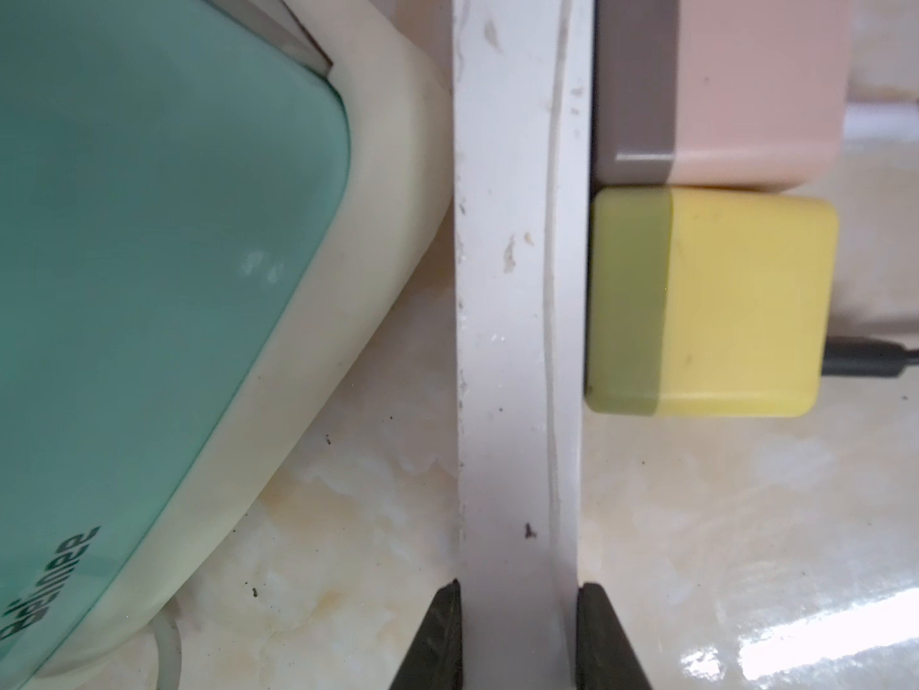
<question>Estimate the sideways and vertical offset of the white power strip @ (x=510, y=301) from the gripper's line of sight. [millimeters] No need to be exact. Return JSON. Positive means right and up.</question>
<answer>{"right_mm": 0, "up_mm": 64}</answer>
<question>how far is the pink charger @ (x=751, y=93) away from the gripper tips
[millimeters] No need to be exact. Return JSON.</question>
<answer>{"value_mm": 105}</answer>
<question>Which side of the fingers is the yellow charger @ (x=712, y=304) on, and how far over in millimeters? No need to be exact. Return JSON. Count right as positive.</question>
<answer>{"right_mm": 37}</answer>
